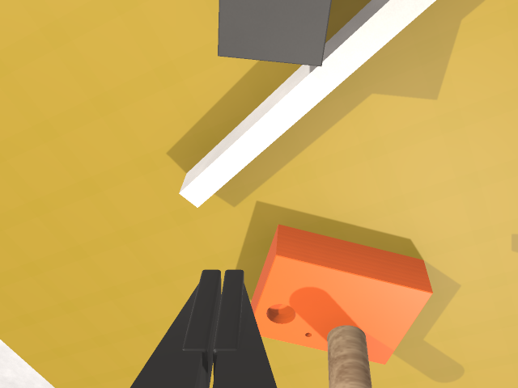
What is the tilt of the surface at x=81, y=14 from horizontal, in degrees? 0
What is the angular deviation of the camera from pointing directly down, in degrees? 35
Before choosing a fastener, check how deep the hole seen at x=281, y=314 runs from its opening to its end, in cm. 0.9
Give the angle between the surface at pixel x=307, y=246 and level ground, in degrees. 90
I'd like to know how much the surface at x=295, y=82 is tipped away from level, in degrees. 89
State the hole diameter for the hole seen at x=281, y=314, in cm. 2.1
